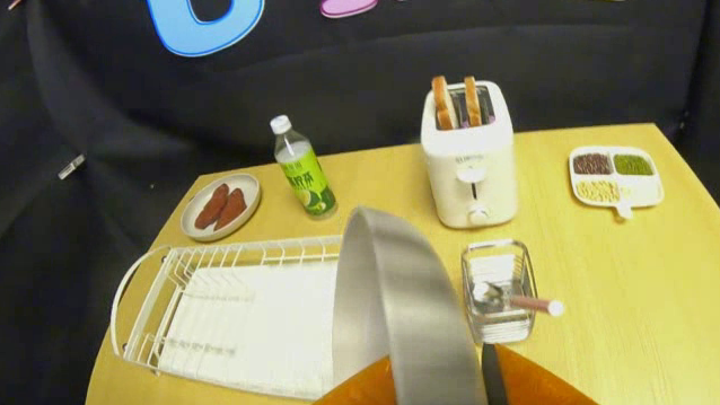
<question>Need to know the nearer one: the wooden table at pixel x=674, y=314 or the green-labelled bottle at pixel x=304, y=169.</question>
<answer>wooden table</answer>
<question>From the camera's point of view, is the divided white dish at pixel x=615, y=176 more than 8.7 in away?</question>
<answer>Yep.</answer>
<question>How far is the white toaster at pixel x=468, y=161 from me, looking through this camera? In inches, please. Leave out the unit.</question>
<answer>17.0</answer>
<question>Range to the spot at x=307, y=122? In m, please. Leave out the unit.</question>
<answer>0.800</answer>
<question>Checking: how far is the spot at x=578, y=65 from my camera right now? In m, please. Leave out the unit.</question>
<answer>0.628</answer>
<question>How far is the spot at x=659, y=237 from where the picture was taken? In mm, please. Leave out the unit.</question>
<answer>381</answer>
